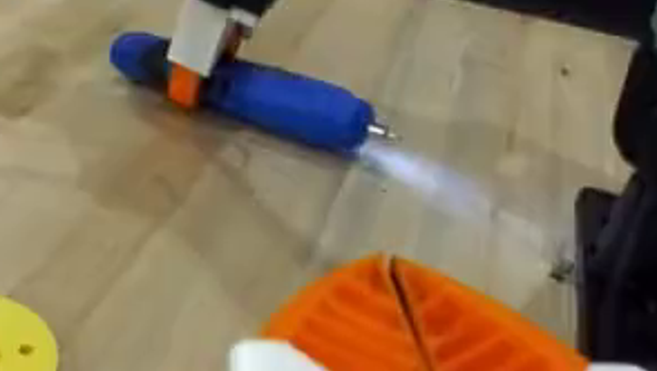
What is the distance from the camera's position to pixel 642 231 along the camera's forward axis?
0.454 meters

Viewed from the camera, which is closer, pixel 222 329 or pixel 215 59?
pixel 222 329

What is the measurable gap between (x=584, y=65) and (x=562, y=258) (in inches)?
14.50

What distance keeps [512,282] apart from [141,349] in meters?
0.236

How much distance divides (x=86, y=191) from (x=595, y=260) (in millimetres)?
302

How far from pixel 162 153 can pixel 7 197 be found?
0.119 m

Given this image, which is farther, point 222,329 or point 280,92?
point 280,92

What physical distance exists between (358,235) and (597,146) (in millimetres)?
279

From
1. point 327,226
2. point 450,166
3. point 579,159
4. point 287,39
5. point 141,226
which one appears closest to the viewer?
point 141,226

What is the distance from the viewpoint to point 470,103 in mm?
733

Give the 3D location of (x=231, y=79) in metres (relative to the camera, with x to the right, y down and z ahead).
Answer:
(-0.071, -0.077, 0.592)

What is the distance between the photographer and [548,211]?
59.9 cm

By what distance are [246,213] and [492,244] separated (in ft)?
0.523

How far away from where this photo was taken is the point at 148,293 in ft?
1.400

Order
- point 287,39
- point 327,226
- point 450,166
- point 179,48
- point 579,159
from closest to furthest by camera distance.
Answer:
point 327,226
point 179,48
point 450,166
point 579,159
point 287,39

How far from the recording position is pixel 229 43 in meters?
0.594

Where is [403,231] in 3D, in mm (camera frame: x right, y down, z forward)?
(46, 30, 535)

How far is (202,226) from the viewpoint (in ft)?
1.610

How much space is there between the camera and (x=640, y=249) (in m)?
0.458

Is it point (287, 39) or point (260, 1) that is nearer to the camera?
point (260, 1)

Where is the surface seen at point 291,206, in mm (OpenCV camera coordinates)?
(-25, 14, 532)

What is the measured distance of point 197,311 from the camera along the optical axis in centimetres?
42.3

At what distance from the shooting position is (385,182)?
22.99 inches
